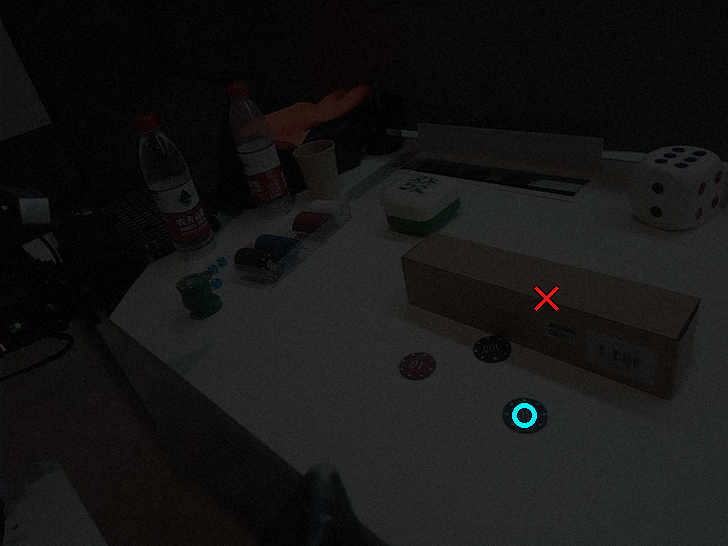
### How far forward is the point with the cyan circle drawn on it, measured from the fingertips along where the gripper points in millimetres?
266

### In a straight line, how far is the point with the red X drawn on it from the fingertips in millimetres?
427

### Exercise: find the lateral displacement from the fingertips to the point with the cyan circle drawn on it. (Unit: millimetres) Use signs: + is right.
139

